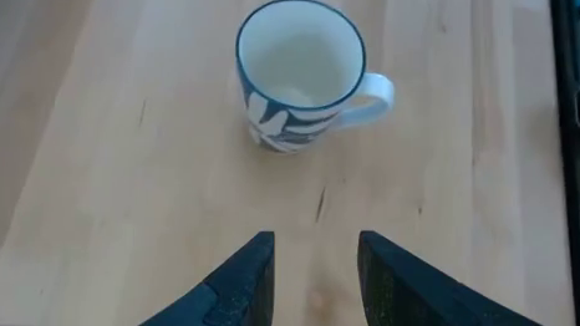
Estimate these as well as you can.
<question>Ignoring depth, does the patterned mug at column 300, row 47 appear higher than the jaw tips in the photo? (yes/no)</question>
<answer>Yes</answer>
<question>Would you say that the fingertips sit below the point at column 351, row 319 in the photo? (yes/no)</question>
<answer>No</answer>
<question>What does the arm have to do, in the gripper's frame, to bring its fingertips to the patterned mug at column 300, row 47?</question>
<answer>Right: 0.7 centimeters, up: 4.2 centimeters, forward: 22.2 centimeters</answer>
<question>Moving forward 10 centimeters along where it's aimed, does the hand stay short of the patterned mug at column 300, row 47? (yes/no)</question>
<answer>Yes</answer>
